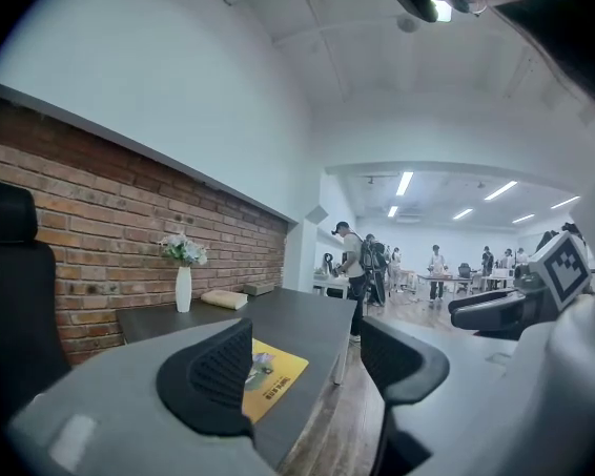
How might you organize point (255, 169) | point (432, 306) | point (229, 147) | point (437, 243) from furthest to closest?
point (437, 243), point (432, 306), point (255, 169), point (229, 147)

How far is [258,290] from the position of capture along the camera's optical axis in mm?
1076

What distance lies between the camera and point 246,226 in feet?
3.910

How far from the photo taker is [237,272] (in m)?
1.107

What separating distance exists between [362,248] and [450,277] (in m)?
3.739

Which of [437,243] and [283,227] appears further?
[437,243]

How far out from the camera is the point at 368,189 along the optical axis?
394.3 cm

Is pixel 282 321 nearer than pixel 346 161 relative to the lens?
Yes

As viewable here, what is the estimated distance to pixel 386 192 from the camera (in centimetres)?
393.8

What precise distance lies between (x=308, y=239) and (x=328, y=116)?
1.665 m

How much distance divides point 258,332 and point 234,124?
1.115 metres

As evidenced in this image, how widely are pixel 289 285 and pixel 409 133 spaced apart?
2.130 m

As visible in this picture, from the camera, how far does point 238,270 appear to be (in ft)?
3.666

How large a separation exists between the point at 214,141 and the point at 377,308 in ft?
12.778

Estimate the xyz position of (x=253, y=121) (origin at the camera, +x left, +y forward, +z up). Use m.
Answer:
(0.311, 0.955, 0.815)

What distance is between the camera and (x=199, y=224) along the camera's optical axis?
2.753ft

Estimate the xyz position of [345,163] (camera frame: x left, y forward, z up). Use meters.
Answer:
(-0.525, 1.634, 0.837)

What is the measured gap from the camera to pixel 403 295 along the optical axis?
4.234m

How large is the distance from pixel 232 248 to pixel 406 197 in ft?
16.175

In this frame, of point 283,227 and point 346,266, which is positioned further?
point 346,266

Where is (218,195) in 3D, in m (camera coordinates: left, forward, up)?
(0.505, 0.944, 0.269)

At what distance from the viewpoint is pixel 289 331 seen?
599 millimetres

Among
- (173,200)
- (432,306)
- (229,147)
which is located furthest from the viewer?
(432,306)
